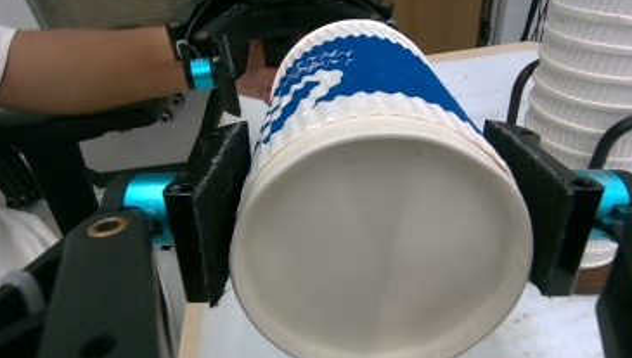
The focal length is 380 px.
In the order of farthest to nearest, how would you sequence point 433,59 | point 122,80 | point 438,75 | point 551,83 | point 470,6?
point 470,6 > point 433,59 > point 438,75 > point 122,80 > point 551,83

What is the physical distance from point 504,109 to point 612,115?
0.933 feet

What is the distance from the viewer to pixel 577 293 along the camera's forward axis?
236 mm

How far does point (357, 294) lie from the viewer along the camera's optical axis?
0.081 m

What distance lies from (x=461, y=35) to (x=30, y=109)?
1947 millimetres

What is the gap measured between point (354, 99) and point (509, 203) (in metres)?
0.036

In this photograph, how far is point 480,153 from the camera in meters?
0.067

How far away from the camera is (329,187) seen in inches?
2.75

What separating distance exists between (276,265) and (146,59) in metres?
0.359

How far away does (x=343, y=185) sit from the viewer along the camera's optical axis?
7.0 centimetres

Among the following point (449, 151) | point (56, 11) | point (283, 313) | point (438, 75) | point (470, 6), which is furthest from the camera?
point (56, 11)

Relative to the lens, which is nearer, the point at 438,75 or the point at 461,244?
the point at 461,244

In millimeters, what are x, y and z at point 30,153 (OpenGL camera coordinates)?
(-318, 29, -433)

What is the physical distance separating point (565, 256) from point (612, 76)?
14.7 centimetres

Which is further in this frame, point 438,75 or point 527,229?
point 438,75

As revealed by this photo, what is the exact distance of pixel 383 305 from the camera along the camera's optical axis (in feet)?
0.269

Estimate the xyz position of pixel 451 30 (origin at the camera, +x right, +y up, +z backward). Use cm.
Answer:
(69.5, 76.7, -187.6)

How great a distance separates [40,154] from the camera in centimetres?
43.6

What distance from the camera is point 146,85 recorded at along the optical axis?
1.281 ft

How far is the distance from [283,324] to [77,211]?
0.491 metres

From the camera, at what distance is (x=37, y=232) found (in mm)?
335

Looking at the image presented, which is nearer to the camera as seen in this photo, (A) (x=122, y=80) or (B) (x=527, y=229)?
(B) (x=527, y=229)

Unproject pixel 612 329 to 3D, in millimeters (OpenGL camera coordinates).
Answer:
(57, -29, -70)
